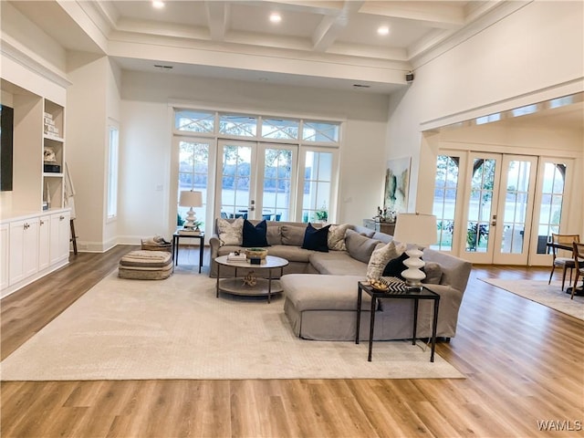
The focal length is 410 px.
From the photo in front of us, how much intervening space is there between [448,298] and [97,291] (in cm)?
382

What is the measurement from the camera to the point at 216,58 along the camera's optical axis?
23.2ft

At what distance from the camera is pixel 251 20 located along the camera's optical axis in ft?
20.9

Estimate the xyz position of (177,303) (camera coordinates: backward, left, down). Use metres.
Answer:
(-4.48, 1.25, 0.92)

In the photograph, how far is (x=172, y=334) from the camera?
3.59 metres

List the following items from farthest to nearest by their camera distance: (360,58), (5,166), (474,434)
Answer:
1. (360,58)
2. (5,166)
3. (474,434)

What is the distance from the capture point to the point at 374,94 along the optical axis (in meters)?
8.59

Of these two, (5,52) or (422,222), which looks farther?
(5,52)

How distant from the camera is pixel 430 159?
700 centimetres

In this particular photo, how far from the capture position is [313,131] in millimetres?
8648

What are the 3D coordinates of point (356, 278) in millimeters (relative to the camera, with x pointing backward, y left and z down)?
(-4129, -649, 603)

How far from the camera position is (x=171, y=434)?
221 cm

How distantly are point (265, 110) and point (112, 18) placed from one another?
3090 millimetres

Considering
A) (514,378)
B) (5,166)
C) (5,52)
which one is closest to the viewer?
(514,378)

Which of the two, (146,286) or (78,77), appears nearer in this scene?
(146,286)

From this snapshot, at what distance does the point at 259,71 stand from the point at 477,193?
16.0 ft

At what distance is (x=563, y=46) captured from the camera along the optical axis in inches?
158

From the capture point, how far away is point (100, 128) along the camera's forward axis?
6.88 m

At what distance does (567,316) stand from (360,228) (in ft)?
9.29

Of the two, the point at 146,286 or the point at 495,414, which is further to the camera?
the point at 146,286

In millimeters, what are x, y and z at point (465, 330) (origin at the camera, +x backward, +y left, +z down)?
(-4195, -1781, 1145)

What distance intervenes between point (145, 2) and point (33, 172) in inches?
113

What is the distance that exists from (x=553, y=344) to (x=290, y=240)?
11.6ft
